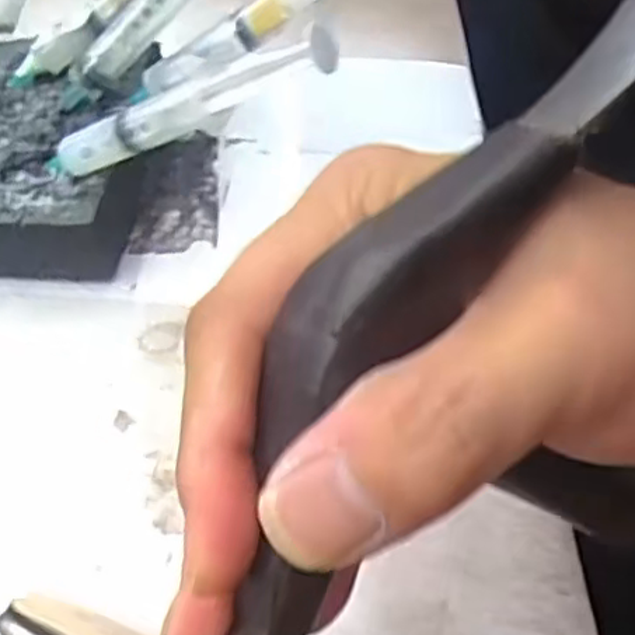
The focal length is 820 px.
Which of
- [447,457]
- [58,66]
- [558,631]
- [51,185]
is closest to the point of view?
[447,457]

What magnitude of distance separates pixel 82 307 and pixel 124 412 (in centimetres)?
5.5

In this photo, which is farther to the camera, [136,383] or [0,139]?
[0,139]

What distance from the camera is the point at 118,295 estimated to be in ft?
1.096

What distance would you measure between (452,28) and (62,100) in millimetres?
243

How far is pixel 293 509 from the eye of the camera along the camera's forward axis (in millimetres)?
126

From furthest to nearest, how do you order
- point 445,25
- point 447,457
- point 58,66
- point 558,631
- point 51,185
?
point 445,25 → point 58,66 → point 51,185 → point 558,631 → point 447,457

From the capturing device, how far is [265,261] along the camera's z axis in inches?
6.24

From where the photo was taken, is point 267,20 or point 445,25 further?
point 445,25

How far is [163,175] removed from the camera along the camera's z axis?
0.373m

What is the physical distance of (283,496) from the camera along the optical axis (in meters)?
0.127

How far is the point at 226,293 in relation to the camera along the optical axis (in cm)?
15.6

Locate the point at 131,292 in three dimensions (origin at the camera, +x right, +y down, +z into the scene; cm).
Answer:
(-7.7, -1.0, 33.6)

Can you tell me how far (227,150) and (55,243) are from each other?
0.343 ft

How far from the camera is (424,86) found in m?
0.436

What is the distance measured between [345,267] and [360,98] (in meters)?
0.316

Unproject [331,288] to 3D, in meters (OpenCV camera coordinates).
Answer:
(0.002, -0.005, 0.143)

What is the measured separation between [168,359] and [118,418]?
3.1cm

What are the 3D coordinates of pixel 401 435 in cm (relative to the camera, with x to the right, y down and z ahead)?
(1.3, 1.8, 12.6)

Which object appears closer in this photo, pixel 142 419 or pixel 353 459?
pixel 353 459

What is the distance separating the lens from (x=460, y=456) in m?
0.125

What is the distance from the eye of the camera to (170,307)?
0.329 meters

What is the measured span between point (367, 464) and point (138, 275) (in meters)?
0.234
